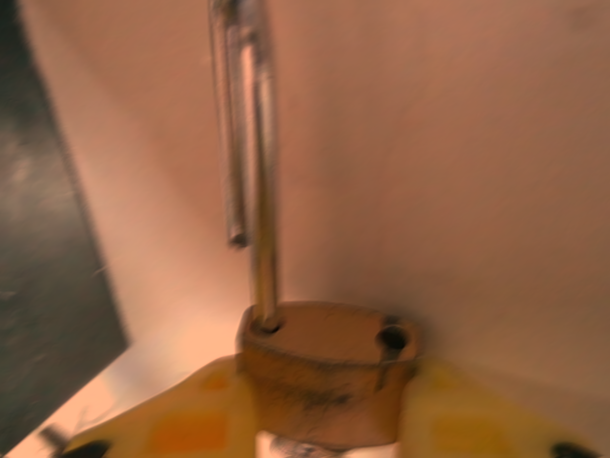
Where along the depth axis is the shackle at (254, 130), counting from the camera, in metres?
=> Estimated at 0.066 m.
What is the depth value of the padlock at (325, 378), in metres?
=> 0.079 m from the camera.
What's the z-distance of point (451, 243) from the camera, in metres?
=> It's roughly 0.075 m from the lens.
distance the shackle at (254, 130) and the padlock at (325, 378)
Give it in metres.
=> 0.041 m or so.
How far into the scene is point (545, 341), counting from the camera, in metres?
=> Somewhere near 0.074 m.
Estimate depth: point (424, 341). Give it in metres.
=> The camera is 0.092 m from point (424, 341).
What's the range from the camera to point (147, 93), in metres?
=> About 0.101 m from the camera.
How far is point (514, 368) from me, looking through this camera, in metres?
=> Approximately 0.081 m.
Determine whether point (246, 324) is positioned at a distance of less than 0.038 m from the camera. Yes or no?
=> No.
